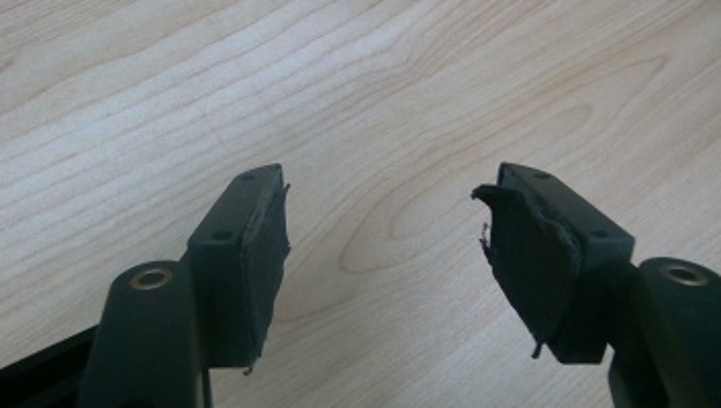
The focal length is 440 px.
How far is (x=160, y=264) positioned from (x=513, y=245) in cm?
7.3

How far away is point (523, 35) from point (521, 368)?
137 mm

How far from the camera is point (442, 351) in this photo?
6.16 inches

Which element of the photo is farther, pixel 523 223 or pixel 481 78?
pixel 481 78

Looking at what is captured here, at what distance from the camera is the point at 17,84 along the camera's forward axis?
0.16 meters

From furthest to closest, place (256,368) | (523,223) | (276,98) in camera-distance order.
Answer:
(276,98) > (256,368) > (523,223)

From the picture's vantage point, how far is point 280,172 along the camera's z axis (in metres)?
0.11

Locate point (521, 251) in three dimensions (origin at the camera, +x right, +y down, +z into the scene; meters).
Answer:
(0.035, 0.010, 0.095)

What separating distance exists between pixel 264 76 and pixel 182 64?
3.1 centimetres

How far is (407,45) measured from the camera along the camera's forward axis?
18.4 centimetres

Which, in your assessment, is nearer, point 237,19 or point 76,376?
point 76,376

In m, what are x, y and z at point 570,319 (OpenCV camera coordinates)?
(0.039, 0.021, 0.080)

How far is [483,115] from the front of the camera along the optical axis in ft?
0.59

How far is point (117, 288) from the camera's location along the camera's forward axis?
0.238ft

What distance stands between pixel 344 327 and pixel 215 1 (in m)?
0.14

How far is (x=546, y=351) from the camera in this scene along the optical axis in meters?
0.16

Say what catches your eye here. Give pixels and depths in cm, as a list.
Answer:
- table (358, 78): 17.7 cm

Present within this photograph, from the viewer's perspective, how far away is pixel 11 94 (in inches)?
6.22
